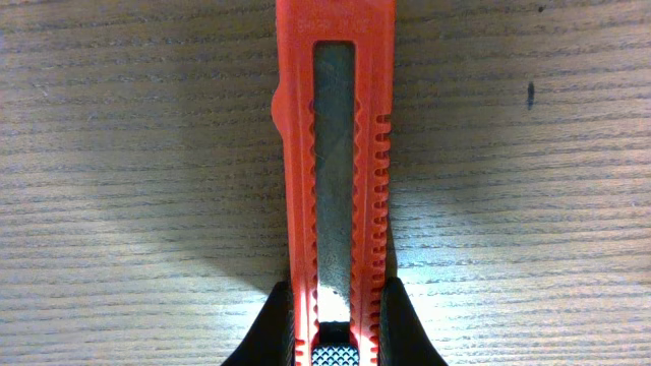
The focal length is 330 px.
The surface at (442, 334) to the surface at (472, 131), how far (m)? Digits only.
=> 0.064
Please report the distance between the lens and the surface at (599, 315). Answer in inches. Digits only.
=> 3.9
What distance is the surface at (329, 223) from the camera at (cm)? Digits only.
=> 8.2
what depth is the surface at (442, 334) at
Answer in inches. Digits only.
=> 4.0
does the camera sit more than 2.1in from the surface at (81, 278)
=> yes
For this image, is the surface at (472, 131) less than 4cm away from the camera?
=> no
